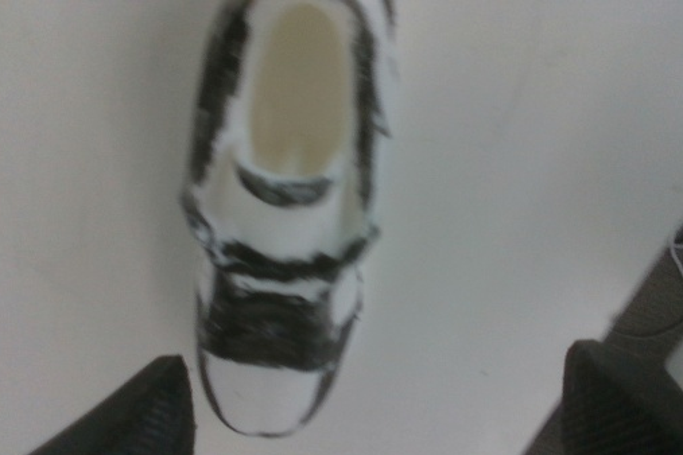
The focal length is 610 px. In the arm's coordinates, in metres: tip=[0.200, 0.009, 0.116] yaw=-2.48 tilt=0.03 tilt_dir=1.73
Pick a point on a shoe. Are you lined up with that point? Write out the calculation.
Shoe: pixel (279, 280)
Going straight down, the gripper lands at: (376, 216)
Gap right in the image ≈ -0.026 m
Gap up in the image ≈ 0.006 m (as if seen from straight overhead; perspective puts the point's pixel below the landing spot)
Image right, in the arm's axes = (cos(yaw), sin(yaw)) = (cos(-2.48), sin(-2.48)) = (-0.789, -0.614)
Image up, in the arm's axes = (-sin(yaw), cos(yaw)) = (0.614, -0.789)
Move = gap right × image right + gap up × image up = -0.026 × (-0.789, -0.614) + 0.006 × (0.614, -0.789) = (0.024, 0.011) m
Target = tip + move = (0.200, 0.009) + (0.024, 0.011) = (0.224, 0.020) m
Distance to move = √(0.024² + 0.011²) = 0.026 m
Lined up (within 0.02 m)? 0.026 ≥ 0.02, so no
